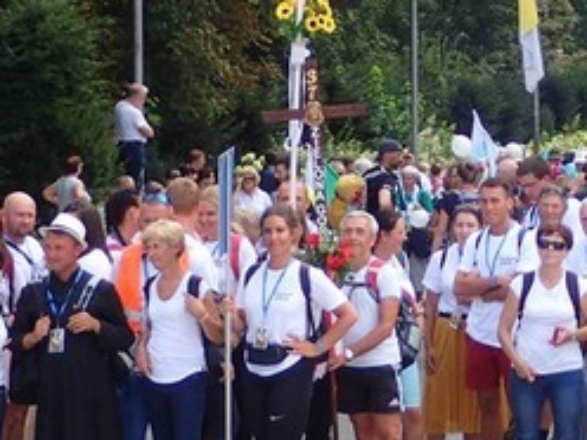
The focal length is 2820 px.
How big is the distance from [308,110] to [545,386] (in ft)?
29.6

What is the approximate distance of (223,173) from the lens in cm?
1433

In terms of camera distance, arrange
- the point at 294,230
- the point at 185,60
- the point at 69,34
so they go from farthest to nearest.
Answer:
the point at 185,60, the point at 69,34, the point at 294,230

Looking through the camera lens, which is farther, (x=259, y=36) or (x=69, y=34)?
(x=259, y=36)

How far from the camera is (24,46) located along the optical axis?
32530 mm

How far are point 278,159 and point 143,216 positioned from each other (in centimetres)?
1749

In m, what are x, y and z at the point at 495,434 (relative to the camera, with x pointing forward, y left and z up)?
(15.51, -1.11, -1.18)

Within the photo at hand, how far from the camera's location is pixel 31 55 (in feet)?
107

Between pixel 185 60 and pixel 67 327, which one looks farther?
pixel 185 60

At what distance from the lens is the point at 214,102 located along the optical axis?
40.4 m

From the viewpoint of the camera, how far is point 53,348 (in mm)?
13827

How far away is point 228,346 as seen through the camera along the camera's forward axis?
44.8 feet

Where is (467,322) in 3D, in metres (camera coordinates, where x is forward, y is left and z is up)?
(15.38, -0.95, -0.56)

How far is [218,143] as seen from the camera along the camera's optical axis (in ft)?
138

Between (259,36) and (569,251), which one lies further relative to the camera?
(259,36)

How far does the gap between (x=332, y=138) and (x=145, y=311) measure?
32.9 meters

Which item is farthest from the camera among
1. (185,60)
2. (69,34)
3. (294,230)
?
(185,60)

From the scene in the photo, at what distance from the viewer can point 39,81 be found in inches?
1282

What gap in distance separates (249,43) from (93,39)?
795 cm

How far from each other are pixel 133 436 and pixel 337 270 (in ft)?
4.40

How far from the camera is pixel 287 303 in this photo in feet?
44.4

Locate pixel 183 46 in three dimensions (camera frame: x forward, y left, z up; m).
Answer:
(38.60, 1.50, 2.37)

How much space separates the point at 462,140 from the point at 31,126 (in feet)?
16.7
